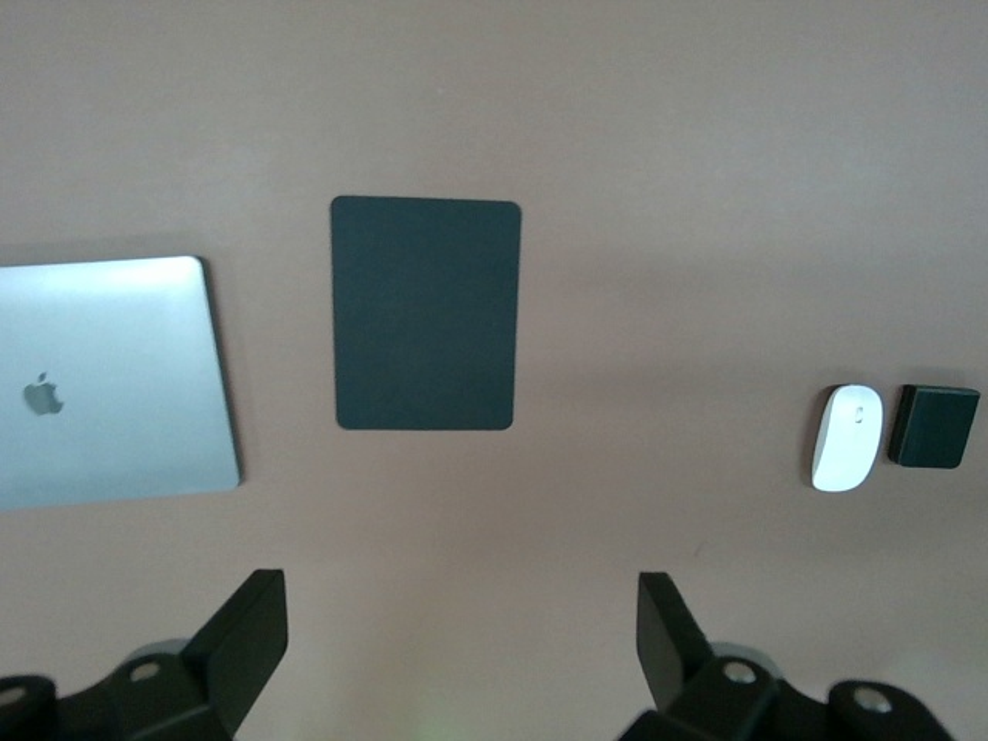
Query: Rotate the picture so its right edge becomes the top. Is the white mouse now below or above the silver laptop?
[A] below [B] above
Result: [B]
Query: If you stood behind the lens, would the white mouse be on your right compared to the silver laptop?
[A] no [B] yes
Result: [B]
